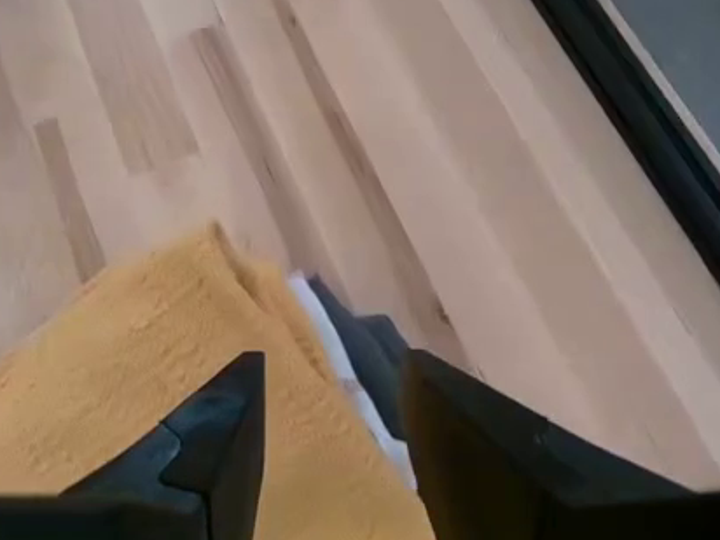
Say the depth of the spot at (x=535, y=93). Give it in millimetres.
Around 358 millimetres
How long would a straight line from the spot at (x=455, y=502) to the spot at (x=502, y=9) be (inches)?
Around 14.2 inches
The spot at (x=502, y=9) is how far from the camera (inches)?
Around 14.8 inches
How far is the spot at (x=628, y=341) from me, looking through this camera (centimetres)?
Around 31.5 centimetres
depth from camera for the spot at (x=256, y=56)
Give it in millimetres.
Around 348 millimetres
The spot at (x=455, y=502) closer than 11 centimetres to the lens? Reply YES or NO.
YES
